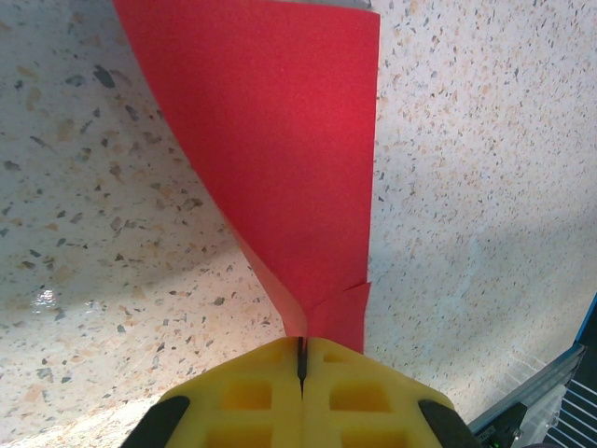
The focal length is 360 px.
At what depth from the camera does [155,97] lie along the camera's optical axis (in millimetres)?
89

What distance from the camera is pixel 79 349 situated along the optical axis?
10.0 centimetres

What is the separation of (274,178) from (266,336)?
6.5 cm

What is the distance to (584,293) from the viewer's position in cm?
43.9

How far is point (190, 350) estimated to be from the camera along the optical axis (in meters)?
0.123

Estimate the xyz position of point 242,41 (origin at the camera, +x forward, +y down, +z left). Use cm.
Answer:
(9.4, -4.7, 1.5)

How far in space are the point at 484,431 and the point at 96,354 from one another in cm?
40.9

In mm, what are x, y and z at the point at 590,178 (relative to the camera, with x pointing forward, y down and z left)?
(306, -38, -248)

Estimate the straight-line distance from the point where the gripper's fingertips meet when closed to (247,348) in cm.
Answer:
5.1

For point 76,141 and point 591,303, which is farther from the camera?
point 591,303

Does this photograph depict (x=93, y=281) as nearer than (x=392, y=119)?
Yes

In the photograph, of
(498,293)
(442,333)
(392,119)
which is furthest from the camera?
(498,293)

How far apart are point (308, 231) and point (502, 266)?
195mm

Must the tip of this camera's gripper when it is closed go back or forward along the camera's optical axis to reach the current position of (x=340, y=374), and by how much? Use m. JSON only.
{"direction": "back", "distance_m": 0.023}

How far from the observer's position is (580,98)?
9.41 inches

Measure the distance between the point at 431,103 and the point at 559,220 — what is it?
0.722 ft

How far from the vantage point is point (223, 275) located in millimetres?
121

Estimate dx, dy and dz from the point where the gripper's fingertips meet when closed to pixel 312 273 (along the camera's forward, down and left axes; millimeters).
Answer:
(43, -16, -4)

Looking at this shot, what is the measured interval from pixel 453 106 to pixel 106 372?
0.169m

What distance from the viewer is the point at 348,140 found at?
0.127 meters

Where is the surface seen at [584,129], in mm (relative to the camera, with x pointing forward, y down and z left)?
(262, -69, -208)

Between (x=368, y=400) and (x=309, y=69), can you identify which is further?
(x=309, y=69)

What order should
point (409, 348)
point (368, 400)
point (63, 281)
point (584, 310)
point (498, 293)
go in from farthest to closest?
point (584, 310) → point (498, 293) → point (409, 348) → point (63, 281) → point (368, 400)

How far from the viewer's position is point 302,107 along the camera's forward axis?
111 mm

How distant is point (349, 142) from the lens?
12.7cm

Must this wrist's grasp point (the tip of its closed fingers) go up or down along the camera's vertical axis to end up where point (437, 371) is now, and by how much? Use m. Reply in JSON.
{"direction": "down", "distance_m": 0.070}
